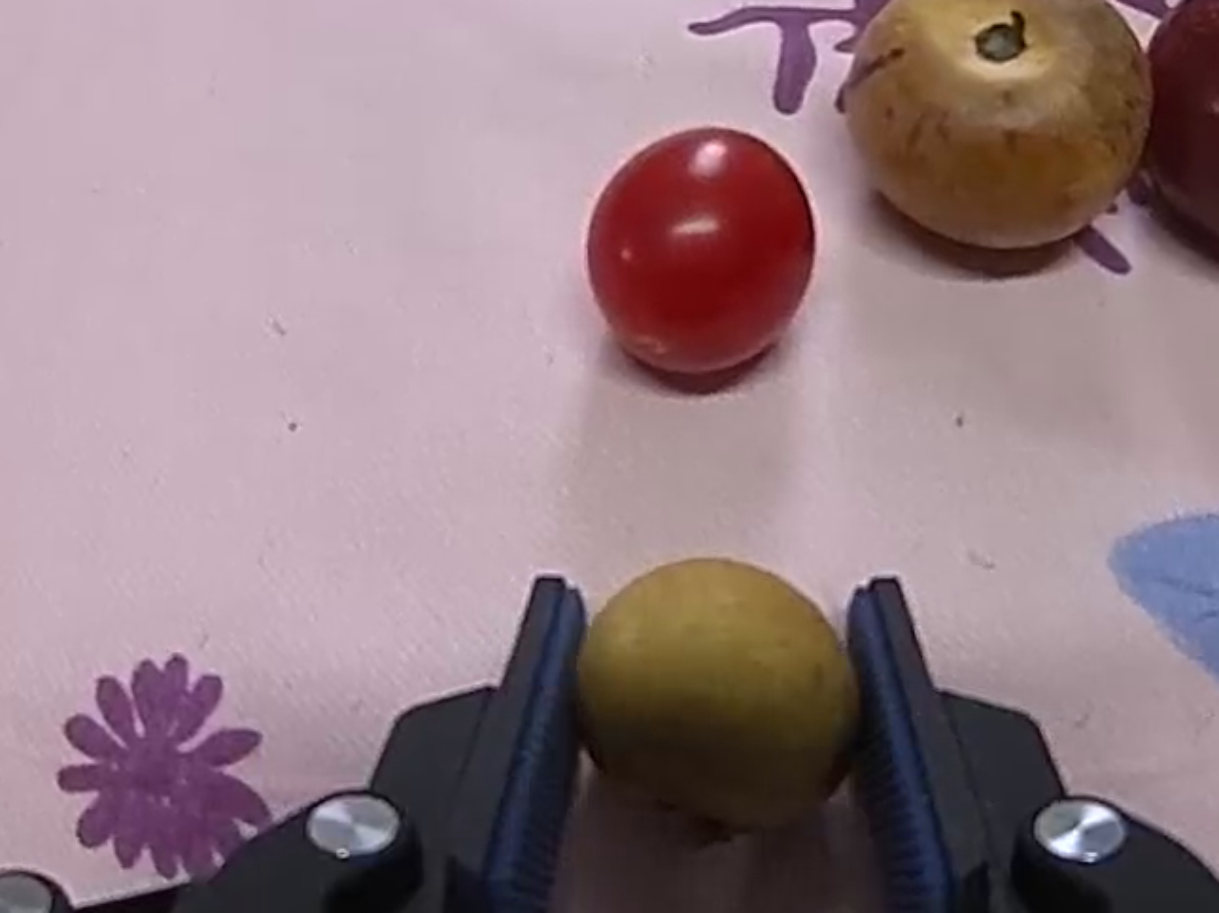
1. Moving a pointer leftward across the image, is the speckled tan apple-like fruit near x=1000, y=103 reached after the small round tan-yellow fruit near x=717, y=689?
no
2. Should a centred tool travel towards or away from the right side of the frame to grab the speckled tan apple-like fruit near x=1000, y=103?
towards
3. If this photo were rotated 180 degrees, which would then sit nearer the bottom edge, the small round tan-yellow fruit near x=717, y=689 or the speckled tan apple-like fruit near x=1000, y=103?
the speckled tan apple-like fruit
